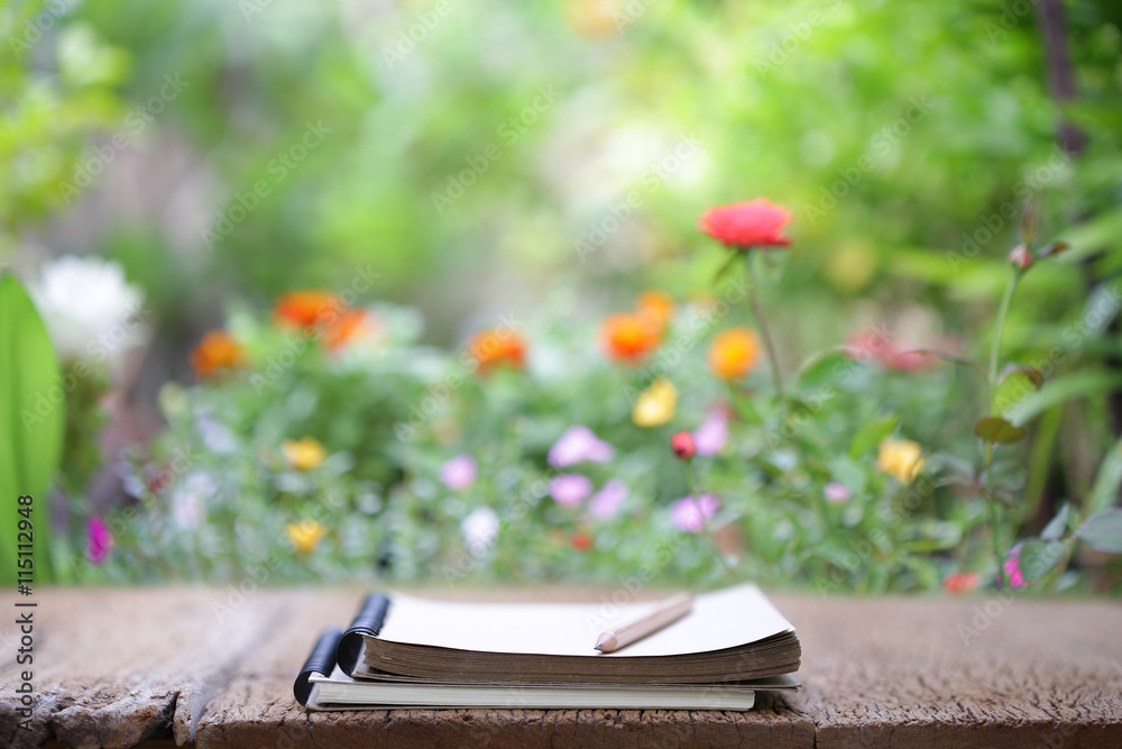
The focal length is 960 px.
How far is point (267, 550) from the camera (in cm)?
95.8
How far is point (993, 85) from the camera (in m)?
1.001
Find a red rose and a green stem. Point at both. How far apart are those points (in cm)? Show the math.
Red rose: at (747, 224), depth ≈ 68.9 cm
Green stem: at (763, 325), depth ≈ 74.9 cm
Offset across the image ≈ 7.3 cm
Depth offset = 74.9 - 68.9 = 6.0 cm
Distance = sqrt(offset across the image^2 + depth offset^2) = sqrt(7.3^2 + 6.0^2) = 9.4 cm
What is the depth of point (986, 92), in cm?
100.0
